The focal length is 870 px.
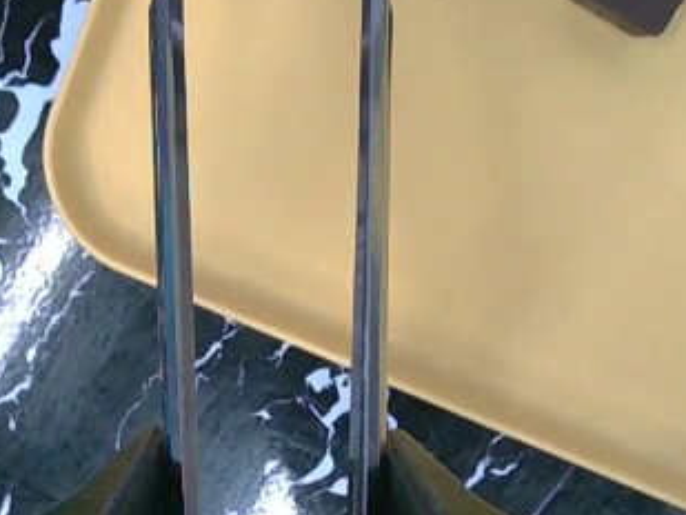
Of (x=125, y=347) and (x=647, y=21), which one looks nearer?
(x=647, y=21)

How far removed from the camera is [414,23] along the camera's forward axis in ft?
0.817

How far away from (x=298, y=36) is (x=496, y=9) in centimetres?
5.5

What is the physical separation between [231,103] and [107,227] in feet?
0.166

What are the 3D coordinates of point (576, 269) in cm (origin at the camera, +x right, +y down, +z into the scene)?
(6.5, 0.4, 25.1)

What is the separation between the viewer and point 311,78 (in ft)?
0.820

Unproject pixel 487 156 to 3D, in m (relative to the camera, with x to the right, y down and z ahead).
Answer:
(0.040, -0.028, 0.250)

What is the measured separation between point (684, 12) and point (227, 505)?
19.1 cm

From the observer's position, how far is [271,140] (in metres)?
0.251

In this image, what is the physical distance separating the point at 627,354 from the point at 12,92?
19.4cm

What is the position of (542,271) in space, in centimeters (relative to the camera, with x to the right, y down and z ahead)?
(5.6, 0.4, 25.1)

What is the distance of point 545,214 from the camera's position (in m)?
0.251

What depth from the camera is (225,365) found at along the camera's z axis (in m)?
0.257

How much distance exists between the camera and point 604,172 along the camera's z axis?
25.0cm

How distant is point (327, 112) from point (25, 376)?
120 millimetres

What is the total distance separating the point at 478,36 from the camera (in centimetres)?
24.9

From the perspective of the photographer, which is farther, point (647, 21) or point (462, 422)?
point (462, 422)

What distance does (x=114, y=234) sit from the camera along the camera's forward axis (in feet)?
0.820

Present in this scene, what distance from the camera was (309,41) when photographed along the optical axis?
0.250 m

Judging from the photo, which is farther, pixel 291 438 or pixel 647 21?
pixel 291 438
